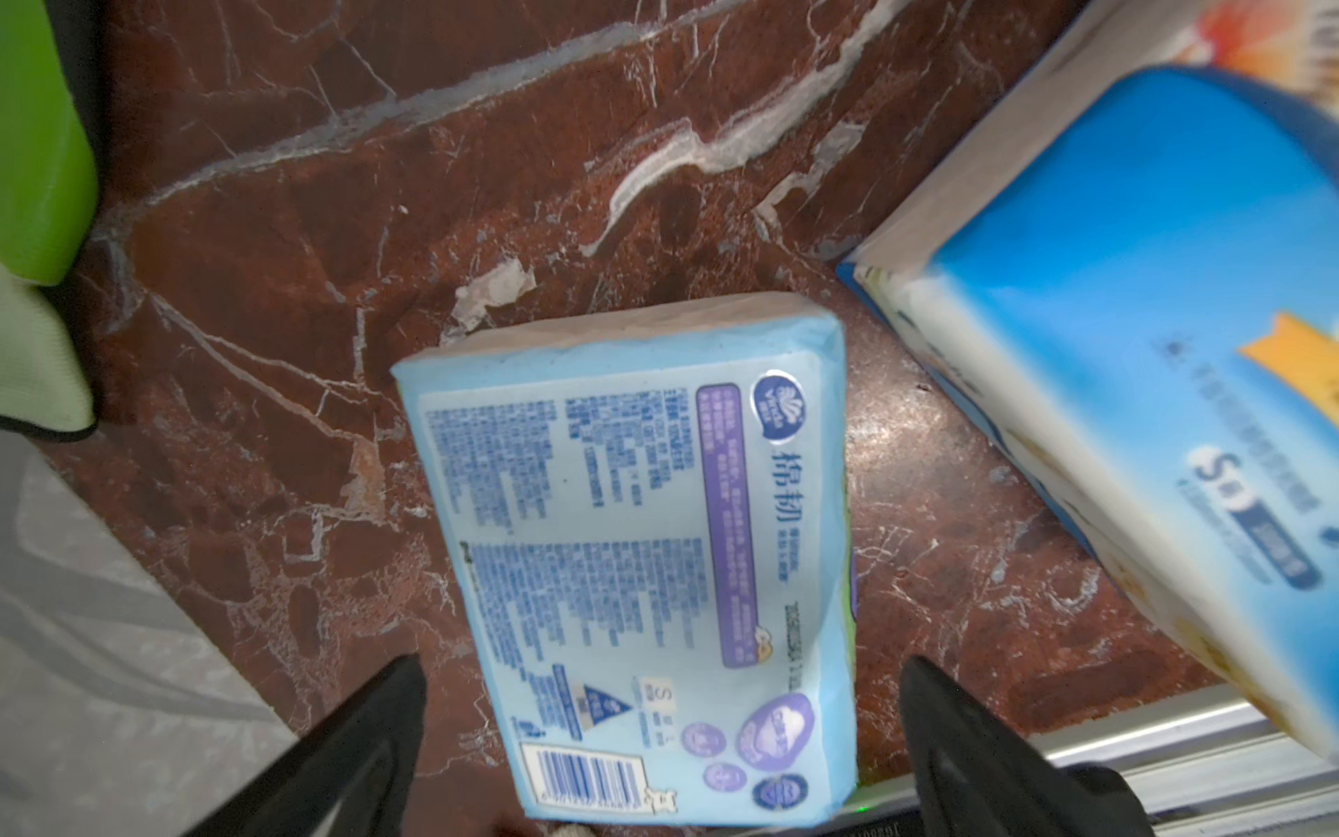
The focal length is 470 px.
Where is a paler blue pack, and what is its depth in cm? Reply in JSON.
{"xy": [637, 507], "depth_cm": 10.2}
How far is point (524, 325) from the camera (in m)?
0.144
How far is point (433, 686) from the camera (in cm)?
21.5
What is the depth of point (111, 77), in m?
0.152
